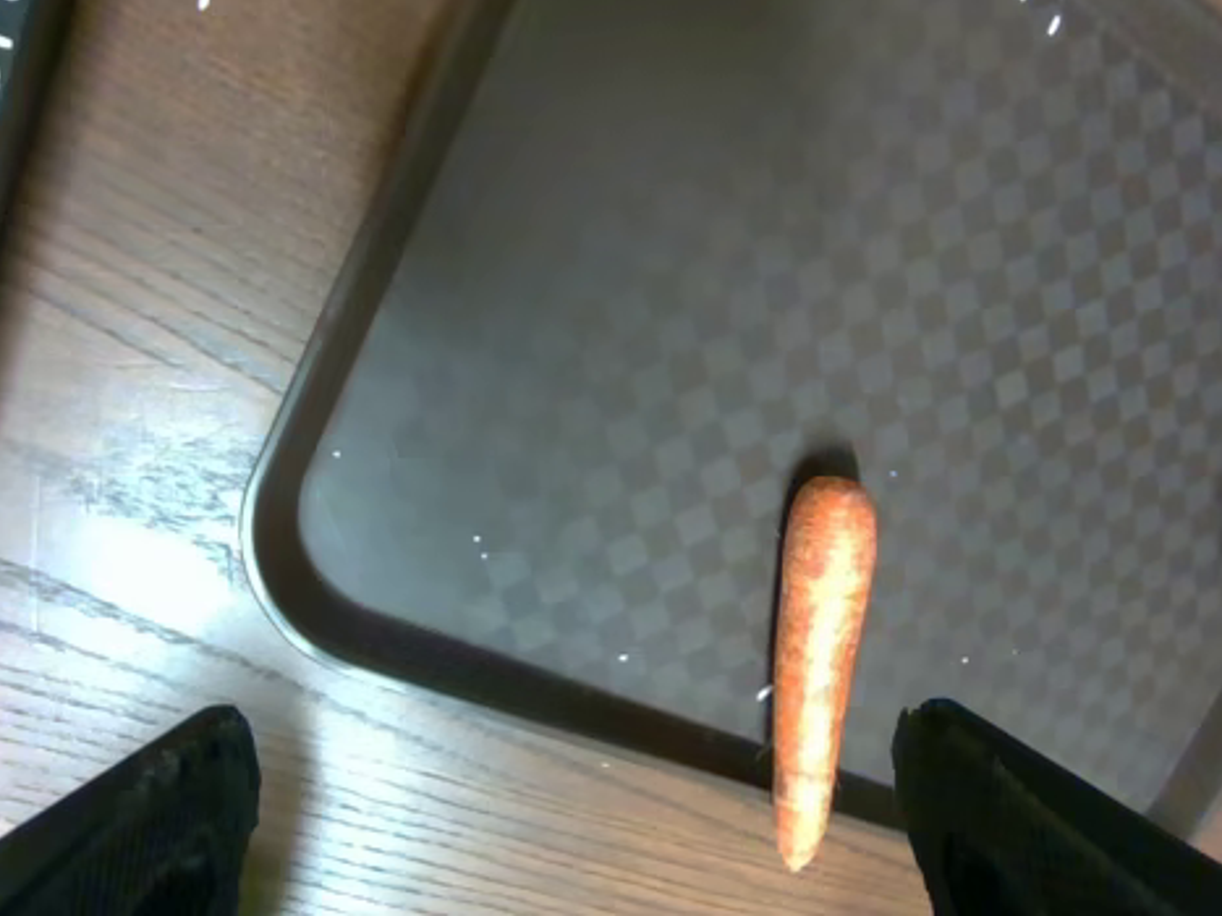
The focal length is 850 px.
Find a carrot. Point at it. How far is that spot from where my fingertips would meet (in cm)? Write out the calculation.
Where the fingertips would meet: pixel (571, 747), depth ≈ 9.5 cm
Carrot: pixel (830, 514), depth ≈ 27.9 cm
Forward = object depth − fingertip depth = 27.9 − 9.5 = 18.4 cm
Right of the fingertips ≈ 8.3 cm
Down from the fingertips ≈ -1.2 cm
Distance = √(forward² + right² + down²) = √(18.4² + 8.3² + (-1.2)²) = 20.2 cm
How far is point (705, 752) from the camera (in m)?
0.303
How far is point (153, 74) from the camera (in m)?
0.216
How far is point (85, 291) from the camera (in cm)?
22.3
